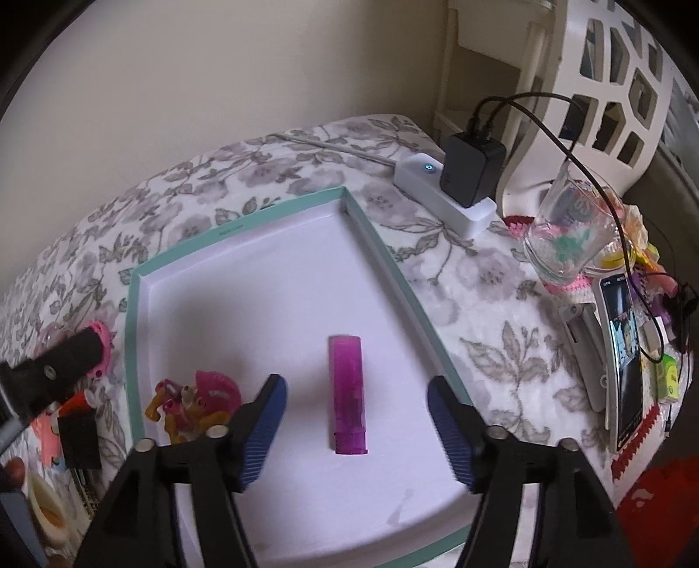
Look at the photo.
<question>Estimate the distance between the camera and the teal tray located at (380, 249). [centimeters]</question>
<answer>~20.8 cm</answer>
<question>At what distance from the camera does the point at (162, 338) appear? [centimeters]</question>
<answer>~19.5 cm</answer>
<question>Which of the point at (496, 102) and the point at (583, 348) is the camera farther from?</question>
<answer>The point at (496, 102)</answer>
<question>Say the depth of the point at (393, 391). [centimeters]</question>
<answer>~17.7 cm</answer>
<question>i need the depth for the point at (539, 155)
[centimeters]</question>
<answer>~20.3 cm</answer>
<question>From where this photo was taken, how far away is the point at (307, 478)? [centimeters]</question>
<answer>~14.9 cm</answer>
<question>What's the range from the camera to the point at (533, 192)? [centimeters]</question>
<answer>~26.6 cm</answer>
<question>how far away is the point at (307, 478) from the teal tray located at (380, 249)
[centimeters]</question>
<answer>~17.6 cm</answer>
